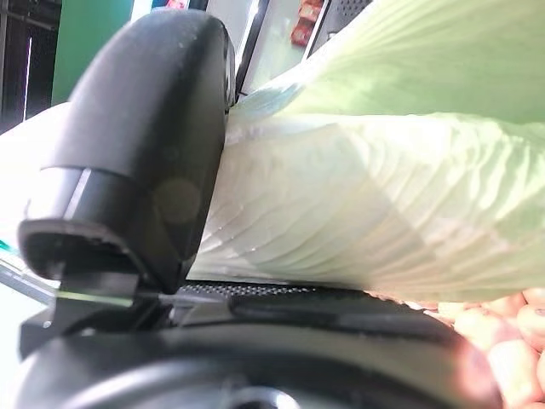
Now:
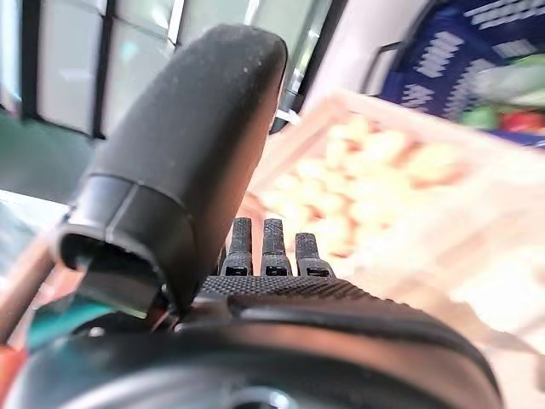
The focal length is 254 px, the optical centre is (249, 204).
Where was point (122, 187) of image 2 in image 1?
moved
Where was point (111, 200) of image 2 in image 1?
moved
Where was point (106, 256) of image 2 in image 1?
on the gripper
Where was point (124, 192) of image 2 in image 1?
moved
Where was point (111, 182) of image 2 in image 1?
moved
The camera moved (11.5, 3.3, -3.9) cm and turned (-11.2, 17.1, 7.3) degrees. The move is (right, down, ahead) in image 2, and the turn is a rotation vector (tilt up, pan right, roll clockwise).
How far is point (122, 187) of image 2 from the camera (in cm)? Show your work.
In image 1: it moved, so can't triangulate
Depth: about 5.2 cm
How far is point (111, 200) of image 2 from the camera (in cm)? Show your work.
In image 1: it moved, so can't triangulate
Depth: about 5.1 cm
